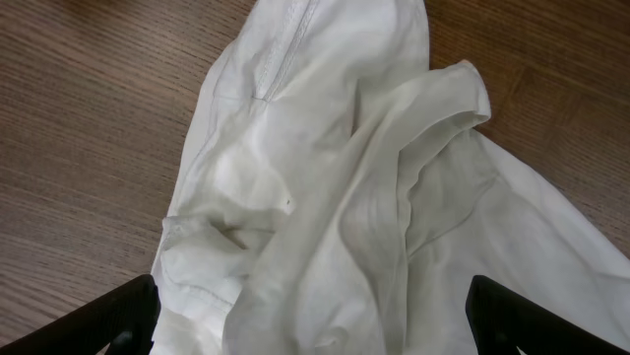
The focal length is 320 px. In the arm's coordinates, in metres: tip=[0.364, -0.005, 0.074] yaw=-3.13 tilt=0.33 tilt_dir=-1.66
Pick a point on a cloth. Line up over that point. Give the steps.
Cloth: pixel (350, 202)
Where the gripper would land: (309, 231)
Error right in the picture ≈ 0.020 m
Error up in the picture ≈ 0.014 m
Picture right, in the arm's axes = (cos(yaw), sin(yaw)) = (cos(-3.13), sin(-3.13)) = (-1.000, -0.012)
Picture up, in the arm's axes = (-sin(yaw), cos(yaw)) = (0.012, -1.000)
Move = error right × picture right + error up × picture up = 0.020 × (-1.000, -0.012) + 0.014 × (0.012, -1.000) = (-0.020, -0.014) m
Target = tip + move = (0.364, -0.005) + (-0.020, -0.014) = (0.344, -0.019) m
Length of the move = √((-0.020)² + (-0.014)²) = 0.024 m
Already lined up (within 0.02 m)? 0.024 ≥ 0.02, so no
